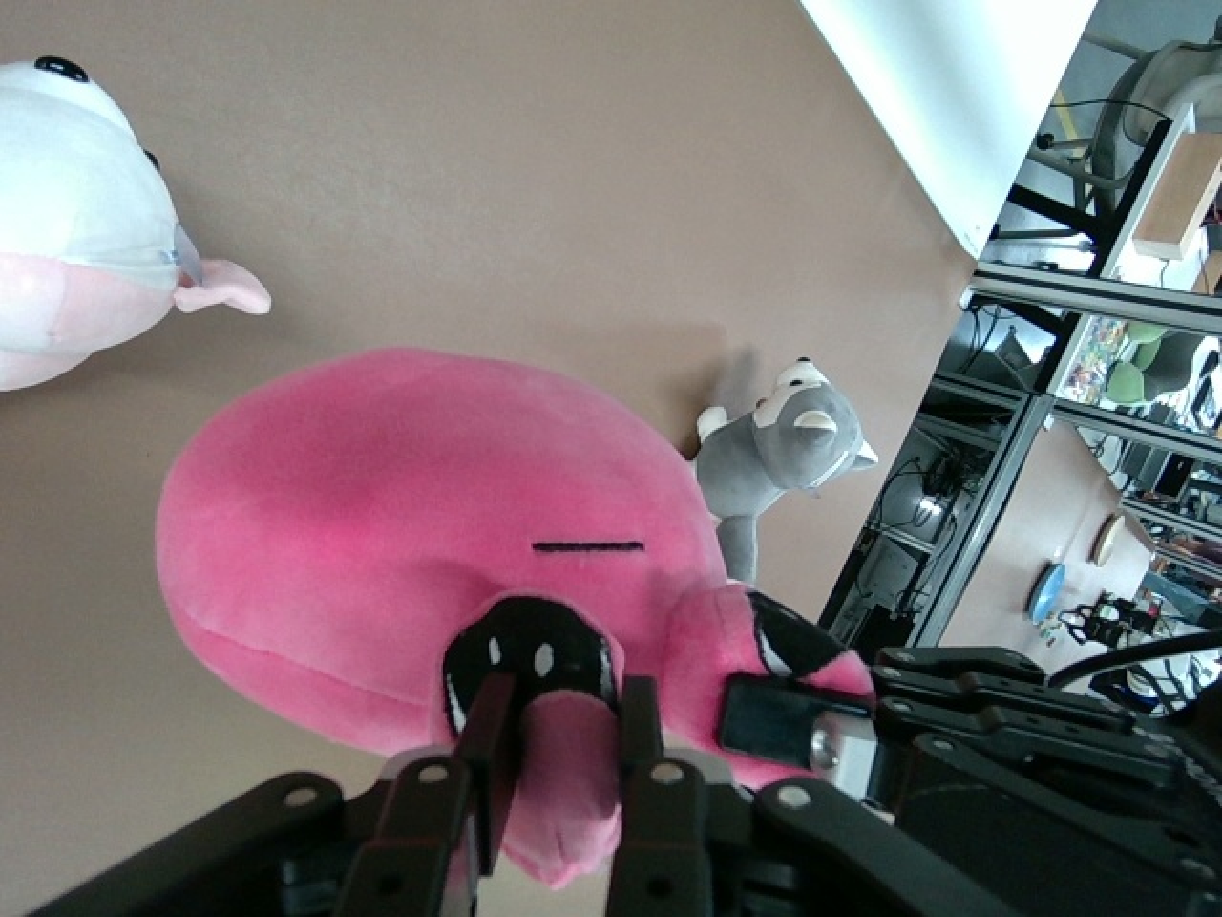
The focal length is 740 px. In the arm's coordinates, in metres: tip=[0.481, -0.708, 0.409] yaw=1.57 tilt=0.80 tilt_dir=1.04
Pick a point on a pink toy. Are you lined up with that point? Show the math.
Pink toy: pixel (392, 526)
Going straight down, the gripper lands at: (140, 354)
Gap right in the picture ~ -0.008 m, ignoring height (the point only appears right of the landing spot because of the viewpoint)
Gap up in the picture ~ 0.036 m, ignoring height (the point only appears below the landing spot because of the viewpoint)
Picture right, in the arm's axes = (cos(yaw), sin(yaw)) = (cos(1.57), sin(1.57)) = (0.001, 1.000)
Picture up, in the arm's axes = (-sin(yaw), cos(yaw)) = (-1.000, 0.001)
Move = gap right * picture right + gap up * picture up = -0.008 * (0.001, 1.000) + 0.036 * (-1.000, 0.001) = (-0.036, -0.008) m
New position = tip + move = (0.481, -0.708) + (-0.036, -0.008) = (0.445, -0.716) m
Length of the move = sqrt((-0.036)**2 + (-0.008)**2) = 0.037 m
Lined up (within 0.02 m)? 0.037 >= 0.02, so no
